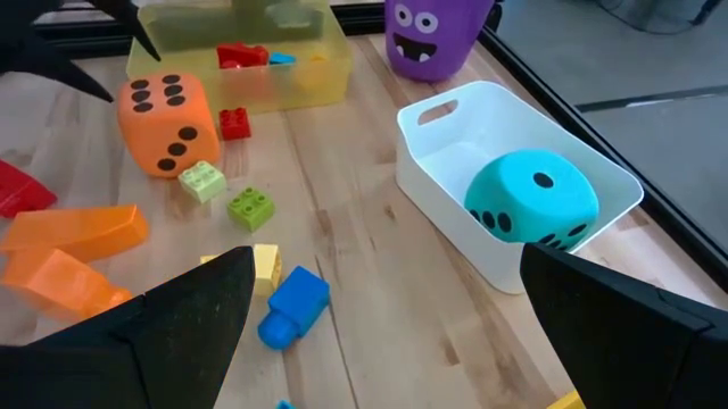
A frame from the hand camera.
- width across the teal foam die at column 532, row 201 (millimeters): 94
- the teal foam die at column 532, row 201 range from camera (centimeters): 28.6
